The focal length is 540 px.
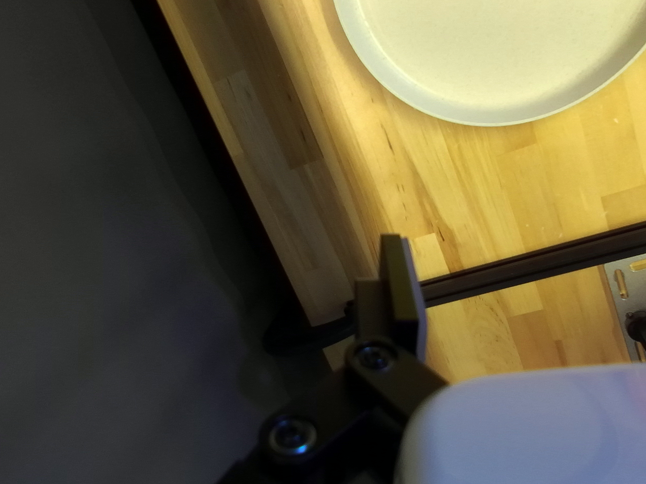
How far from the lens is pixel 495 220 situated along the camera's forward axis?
0.471 m

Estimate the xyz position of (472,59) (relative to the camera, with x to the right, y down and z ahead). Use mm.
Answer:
(118, -144, 424)

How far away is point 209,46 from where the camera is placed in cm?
47.3

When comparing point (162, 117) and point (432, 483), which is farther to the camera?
point (162, 117)

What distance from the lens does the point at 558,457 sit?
64mm

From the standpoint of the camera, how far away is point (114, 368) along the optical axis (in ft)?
1.455

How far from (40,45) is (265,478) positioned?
50.6cm

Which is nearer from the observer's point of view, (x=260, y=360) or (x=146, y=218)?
(x=146, y=218)

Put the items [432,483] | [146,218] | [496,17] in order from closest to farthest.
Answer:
[432,483] < [496,17] < [146,218]

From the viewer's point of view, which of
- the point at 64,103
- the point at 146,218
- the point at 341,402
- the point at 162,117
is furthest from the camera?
the point at 162,117

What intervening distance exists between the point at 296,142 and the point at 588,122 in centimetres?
24.3

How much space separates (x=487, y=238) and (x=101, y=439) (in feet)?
1.173

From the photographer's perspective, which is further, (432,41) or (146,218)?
(146,218)

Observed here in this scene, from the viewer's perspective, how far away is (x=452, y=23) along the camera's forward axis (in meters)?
0.418

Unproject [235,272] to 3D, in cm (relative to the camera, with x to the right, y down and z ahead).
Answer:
(-10.6, 3.7, 65.8)

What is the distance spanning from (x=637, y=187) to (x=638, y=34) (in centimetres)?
11.9

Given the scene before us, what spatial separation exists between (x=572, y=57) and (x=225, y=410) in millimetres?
453

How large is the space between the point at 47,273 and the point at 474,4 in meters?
0.383

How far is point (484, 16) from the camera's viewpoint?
411 millimetres

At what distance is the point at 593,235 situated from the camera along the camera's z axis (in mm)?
456

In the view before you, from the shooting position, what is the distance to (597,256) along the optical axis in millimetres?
451

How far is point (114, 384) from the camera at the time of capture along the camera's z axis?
43.8 centimetres

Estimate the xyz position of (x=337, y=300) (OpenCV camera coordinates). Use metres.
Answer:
(0.015, 0.059, 0.540)
